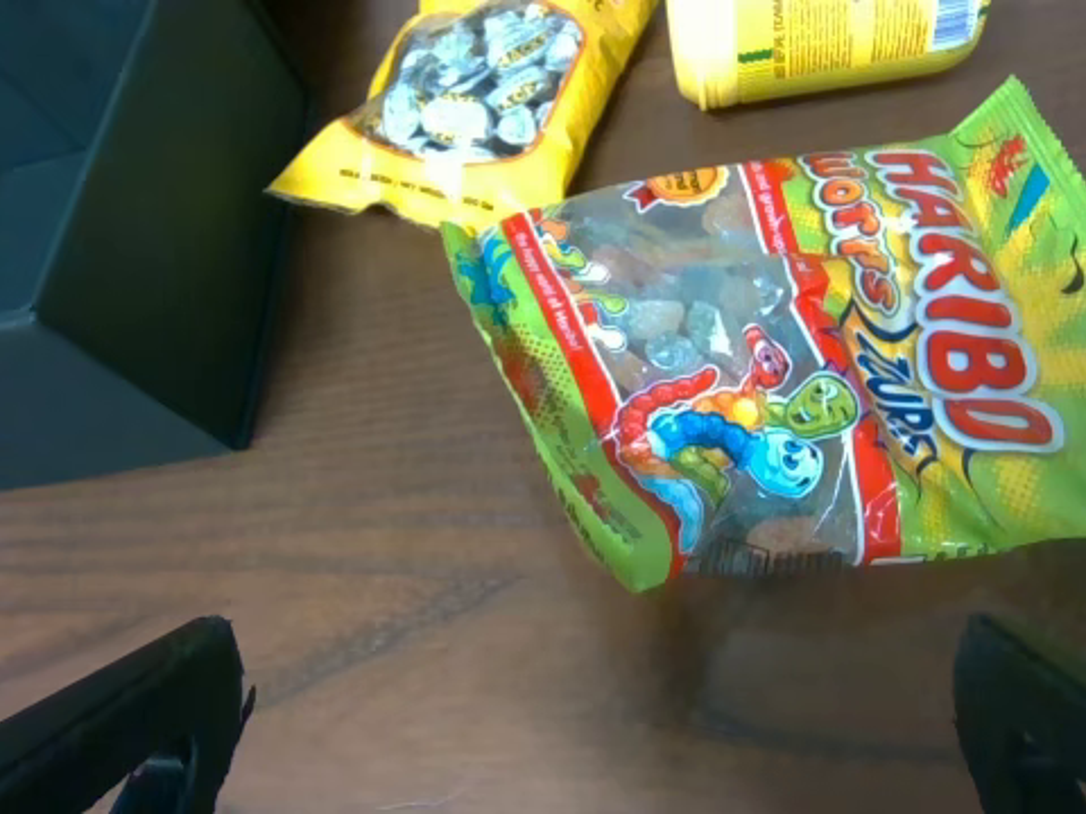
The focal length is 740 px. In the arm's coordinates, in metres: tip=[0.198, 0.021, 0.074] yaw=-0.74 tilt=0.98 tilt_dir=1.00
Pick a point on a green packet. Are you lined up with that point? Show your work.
Green packet: pixel (847, 365)
Spot straight below the gripper: (676, 741)
Offset right in the image ≈ 0.048 m
Offset up in the image ≈ 0.079 m
Image right, in the arm's axes = (cos(yaw), sin(yaw)) = (cos(-0.74), sin(-0.74)) = (0.738, -0.674)
Image up, in the arm's axes = (-sin(yaw), cos(yaw)) = (0.674, 0.738)
Move = offset right × image right + offset up × image up = 0.048 × (0.738, -0.674) + 0.079 × (0.674, 0.738) = (0.089, 0.026) m
Goal = tip + move = (0.198, 0.021) + (0.089, 0.026) = (0.287, 0.047) m
Length of the move = √(0.089² + 0.026²) = 0.093 m
Lined up (within 0.02 m)? 0.093 ≥ 0.02, so no
